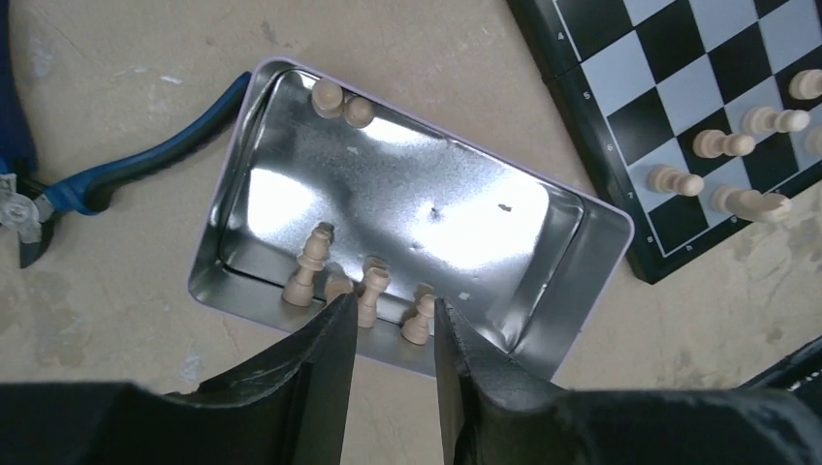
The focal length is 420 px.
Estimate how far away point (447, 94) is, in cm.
22.5
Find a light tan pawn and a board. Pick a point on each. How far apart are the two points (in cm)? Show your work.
Light tan pawn: pixel (415, 333), depth ≈ 24.2 cm
Board: pixel (657, 67), depth ≈ 22.1 cm
Difference across the image ≈ 19.5 cm
Depth difference = 24.2 − 22.1 = 2.1 cm
Straight-line distance = √(difference across the image² + depth difference²) = √(19.5² + 2.1²) = 19.6 cm
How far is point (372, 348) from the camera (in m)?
0.221
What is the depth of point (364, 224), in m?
0.237
